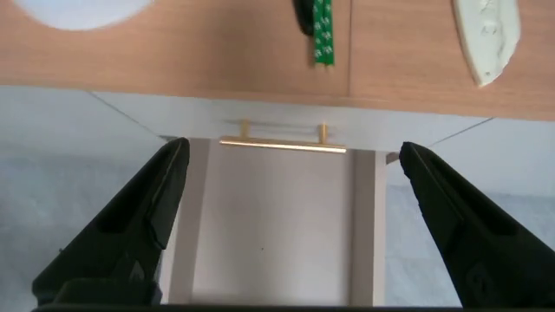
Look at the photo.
- Checking: how far is the deep drawer at (277, 234) from my camera right now?
A) 62.7cm
B) 124.4cm
C) 246.9cm
- A
- is point (330, 274) nearer to camera compared to point (367, 101)
A) No
B) Yes
- A
- Give me the range from the camera to the green patterned handle at (323, 31).
A) 24.9cm
B) 58.2cm
C) 38.0cm
- A
- Which one is less deep in the scene, the cream-white utensil at (487, 35) or point (266, 168)?
A) point (266, 168)
B) the cream-white utensil at (487, 35)
- B
